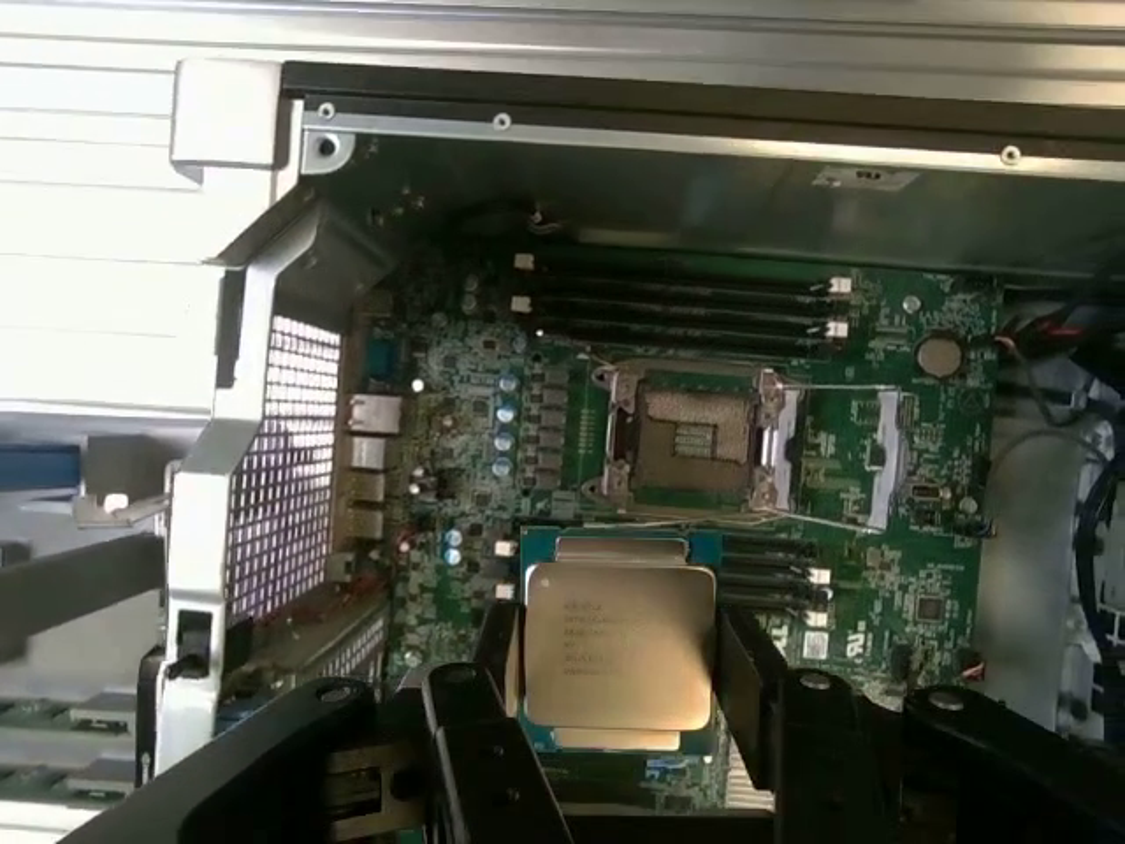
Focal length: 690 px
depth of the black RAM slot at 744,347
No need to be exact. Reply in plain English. About 341 millimeters from the camera.
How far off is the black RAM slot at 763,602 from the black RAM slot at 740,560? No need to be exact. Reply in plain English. I get 24 millimeters.
